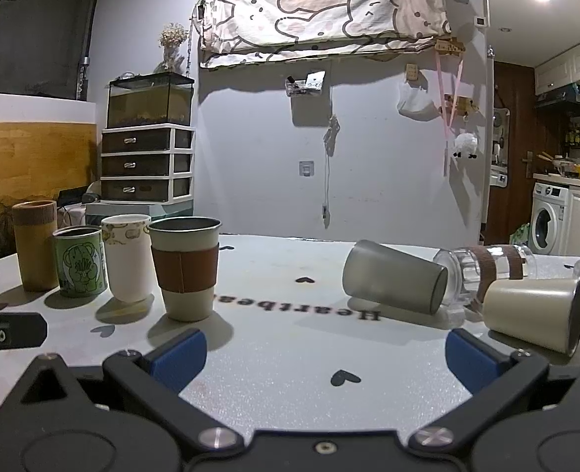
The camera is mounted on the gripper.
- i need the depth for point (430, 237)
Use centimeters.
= 122
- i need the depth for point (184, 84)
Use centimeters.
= 125
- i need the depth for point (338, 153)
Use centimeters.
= 125
